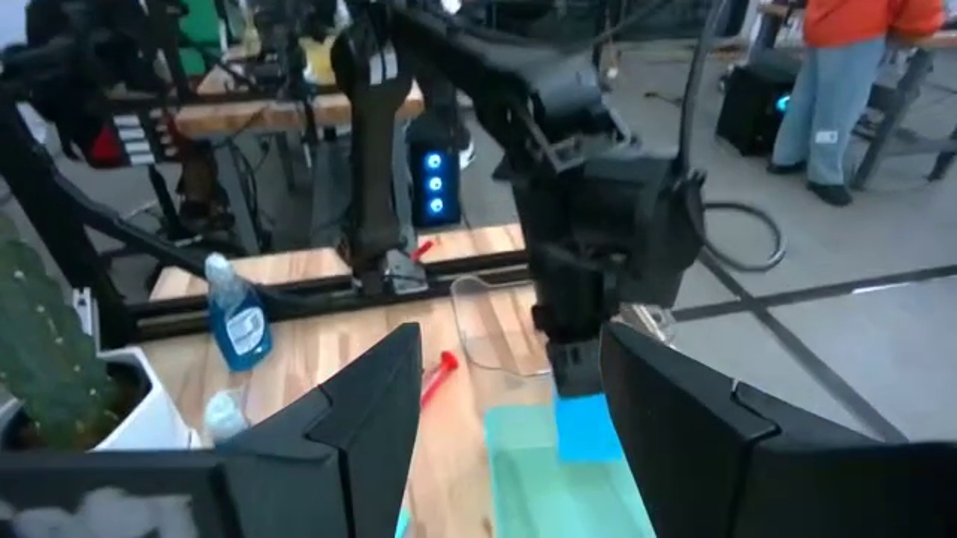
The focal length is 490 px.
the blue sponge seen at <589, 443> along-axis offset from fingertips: 27 cm
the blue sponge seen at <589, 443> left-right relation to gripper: right
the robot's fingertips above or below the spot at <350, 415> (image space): above
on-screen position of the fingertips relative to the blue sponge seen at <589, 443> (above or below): above
